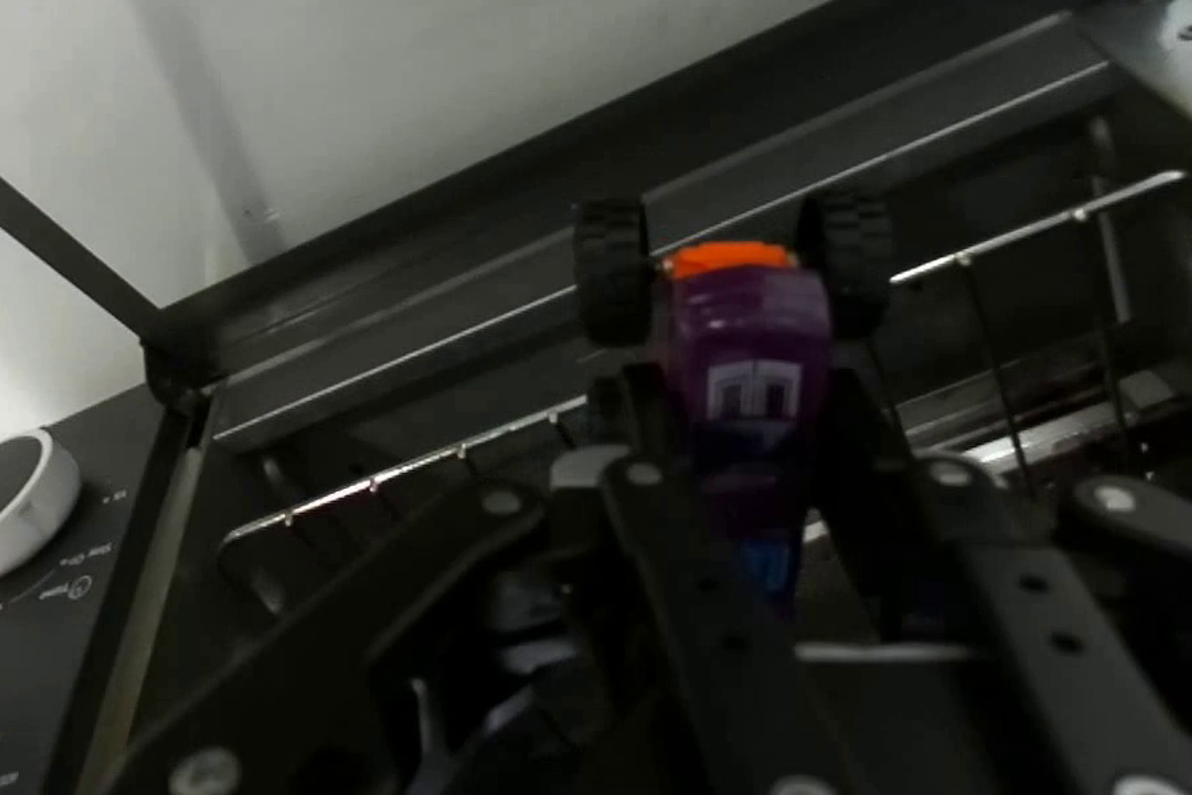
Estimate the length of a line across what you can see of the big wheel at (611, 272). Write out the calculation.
True span ≈ 1.4 cm
Edge pixels: (573, 277), (656, 268)
Span in pixels = √((656 − 573)² + (277 − 268)²) = 83 px
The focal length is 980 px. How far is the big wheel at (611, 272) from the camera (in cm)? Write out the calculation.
Distance = focal length × true span ÷ span in pixels = 980 × 1.4 ÷ 83 = 16.5 cm
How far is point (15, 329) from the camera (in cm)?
31.4
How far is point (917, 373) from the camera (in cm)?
26.5
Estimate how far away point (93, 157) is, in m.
0.259
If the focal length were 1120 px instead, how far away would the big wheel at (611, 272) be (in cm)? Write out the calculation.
Distance = focal length × true span ÷ span in pixels = 1120 × 1.4 ÷ 83 = 18.9 cm
